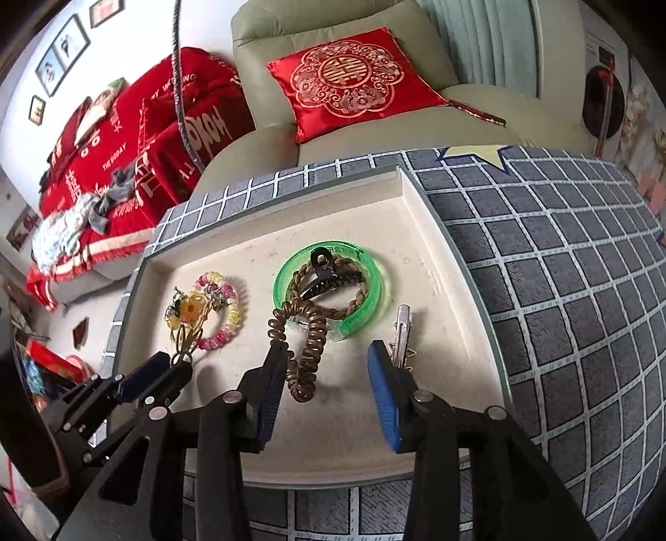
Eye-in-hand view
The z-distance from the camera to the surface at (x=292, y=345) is 17.0 cm.
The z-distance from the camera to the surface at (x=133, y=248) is 85.0 cm.
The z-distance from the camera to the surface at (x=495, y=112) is 40.8 cm.
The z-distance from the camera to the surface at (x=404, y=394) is 8.0 cm.
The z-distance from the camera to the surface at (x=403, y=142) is 43.5 cm.
